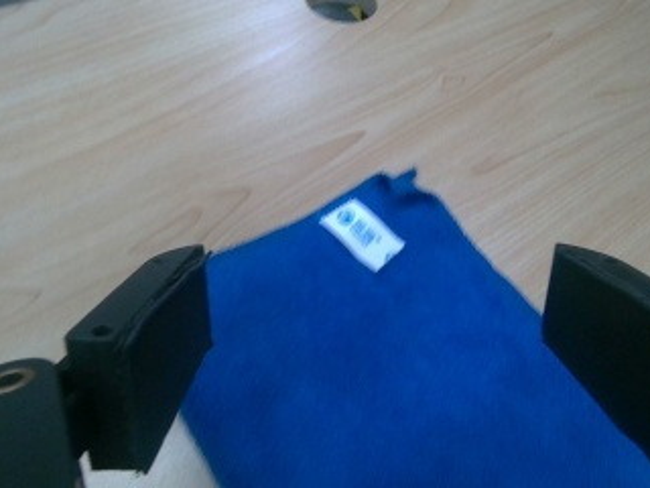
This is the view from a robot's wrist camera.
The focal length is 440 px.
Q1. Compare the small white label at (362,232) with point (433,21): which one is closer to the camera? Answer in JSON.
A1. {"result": "small white label at (362,232)"}

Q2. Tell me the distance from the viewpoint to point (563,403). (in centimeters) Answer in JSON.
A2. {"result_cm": 17.7}

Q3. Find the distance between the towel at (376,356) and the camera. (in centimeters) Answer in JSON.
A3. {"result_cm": 18.0}

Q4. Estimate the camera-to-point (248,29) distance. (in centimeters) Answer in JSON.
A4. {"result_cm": 27.4}

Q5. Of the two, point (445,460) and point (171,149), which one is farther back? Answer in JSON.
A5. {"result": "point (171,149)"}

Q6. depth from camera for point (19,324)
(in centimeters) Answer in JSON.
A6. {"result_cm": 17.4}

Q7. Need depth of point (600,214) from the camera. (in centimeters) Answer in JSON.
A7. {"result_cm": 23.2}

